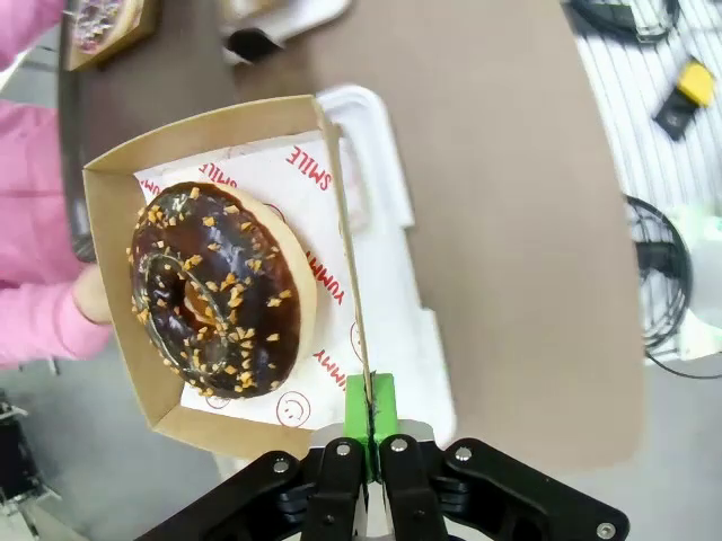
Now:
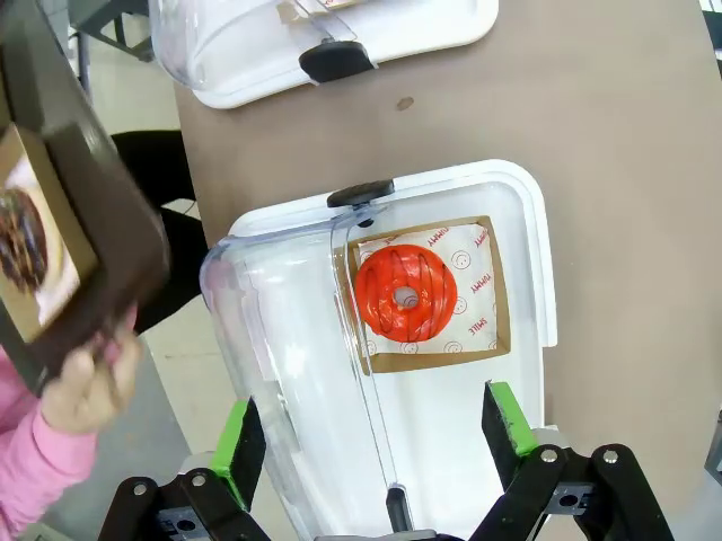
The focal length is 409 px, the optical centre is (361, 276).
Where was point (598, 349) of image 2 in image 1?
[459, 237]
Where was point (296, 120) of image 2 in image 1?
[233, 86]
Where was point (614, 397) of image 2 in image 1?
[488, 288]
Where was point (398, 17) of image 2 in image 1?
[291, 11]
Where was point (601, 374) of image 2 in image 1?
[468, 263]
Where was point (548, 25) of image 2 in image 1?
out of view
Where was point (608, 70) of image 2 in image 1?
[441, 15]
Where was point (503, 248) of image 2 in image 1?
[360, 151]
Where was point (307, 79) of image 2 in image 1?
[236, 57]
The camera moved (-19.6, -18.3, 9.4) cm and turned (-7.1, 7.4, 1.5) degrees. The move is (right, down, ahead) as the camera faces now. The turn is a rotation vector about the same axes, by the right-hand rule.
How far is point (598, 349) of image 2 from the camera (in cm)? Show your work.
Same point in image 1: (459, 237)
Lens distortion: too large to triangulate
Depth by eye ≈ 37.5 cm
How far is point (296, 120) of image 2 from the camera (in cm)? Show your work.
Same point in image 1: (233, 86)
Lens distortion: too large to triangulate
Depth by eye ≈ 37.5 cm
